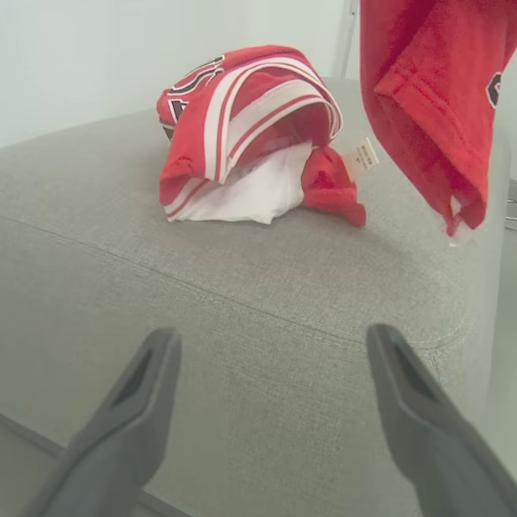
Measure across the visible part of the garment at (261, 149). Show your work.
True size: about 13.8 cm
Endpoints: (261, 47), (261, 221)
Size in the image = 221 - 47 = 174 px
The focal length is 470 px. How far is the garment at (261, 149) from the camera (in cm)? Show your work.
Distance = focal length * true size / size in the image = 470 * 13.8 / 174 = 37.3 cm
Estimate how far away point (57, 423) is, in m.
0.427
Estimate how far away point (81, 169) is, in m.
0.415
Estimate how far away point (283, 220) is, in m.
0.368
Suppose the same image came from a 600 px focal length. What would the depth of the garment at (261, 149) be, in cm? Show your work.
Distance = focal length * true size / size in the image = 600 * 13.8 / 174 = 47.6 cm
